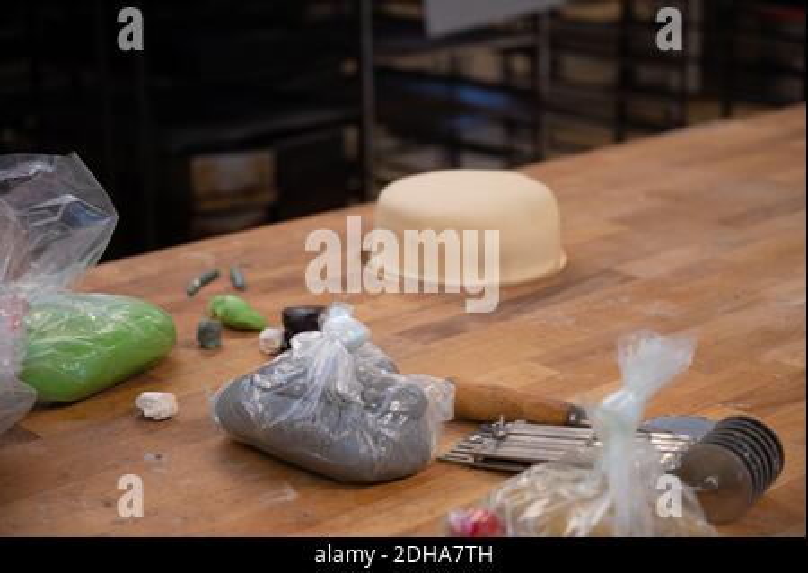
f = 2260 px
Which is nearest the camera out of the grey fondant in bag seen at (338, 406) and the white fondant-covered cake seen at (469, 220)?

The closer one is the grey fondant in bag.

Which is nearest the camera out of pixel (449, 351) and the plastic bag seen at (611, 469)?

The closer one is the plastic bag seen at (611, 469).

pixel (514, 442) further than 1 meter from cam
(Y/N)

Y.

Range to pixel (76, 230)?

Pixel (76, 230) sits about 201.4 centimeters away.

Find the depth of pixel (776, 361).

Maybe 204.2 centimeters.

